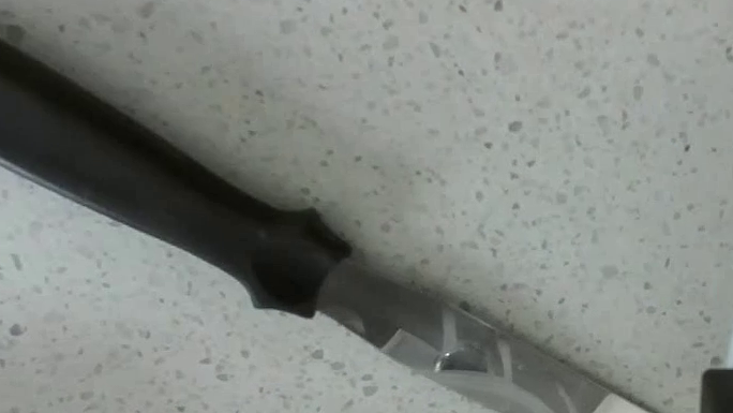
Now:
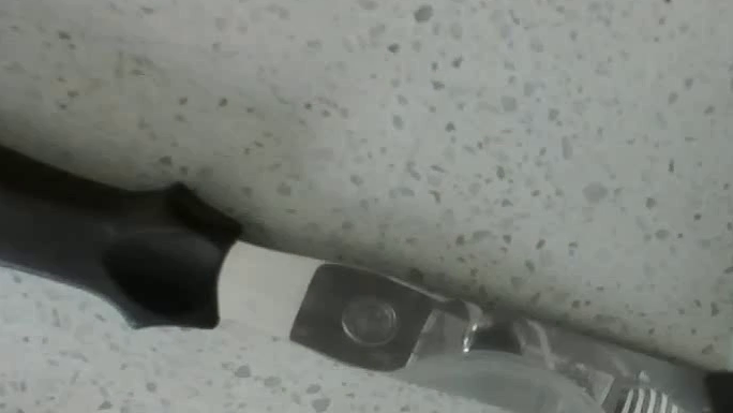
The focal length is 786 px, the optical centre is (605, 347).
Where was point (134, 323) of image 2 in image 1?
[257, 304]
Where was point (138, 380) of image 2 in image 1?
[237, 346]
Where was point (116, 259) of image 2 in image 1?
[259, 256]
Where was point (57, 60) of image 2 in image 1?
[248, 108]
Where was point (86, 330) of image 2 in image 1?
[209, 302]
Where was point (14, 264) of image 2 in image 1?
[186, 246]
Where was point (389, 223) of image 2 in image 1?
[455, 265]
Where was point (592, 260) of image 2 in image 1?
[596, 319]
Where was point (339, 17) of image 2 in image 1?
[455, 117]
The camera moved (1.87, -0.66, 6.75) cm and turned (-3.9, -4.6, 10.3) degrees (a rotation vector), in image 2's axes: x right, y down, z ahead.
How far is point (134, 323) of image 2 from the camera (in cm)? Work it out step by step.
Match in image 1: (257, 304)
Lens distortion: small
With the camera's turn undone = (257, 304) rotated by (3.9, 4.6, -10.3) degrees = (322, 308)
Shift in x = 322 − 134 = 188 px
Pixels from centre = 322 − 605 = -283 px
Depth = (focal length × move right − pixels from centre × move ahead) ÷ shift = (786 × 1.87 − (-283) × 6.75) ÷ 188 = (1469.82 − (-1910.25)) ÷ 188 = 3380.07 ÷ 188 = 18.0 cm
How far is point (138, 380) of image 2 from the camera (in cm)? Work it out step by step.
Match in image 1: (237, 346)
Lens distortion: small
With the camera's turn undone = (237, 346) rotated by (3.9, 4.6, -10.3) degrees = (312, 352)
Shift in x = 312 − 138 = 174 px
Pixels from centre = 312 − 605 = -293 px
Depth = (focal length × move right − pixels from centre × move ahead) ÷ shift = (786 × 1.87 − (-293) × 6.75) ÷ 174 = (1469.82 − (-1977.75)) ÷ 174 = 3447.57 ÷ 174 = 19.8 cm
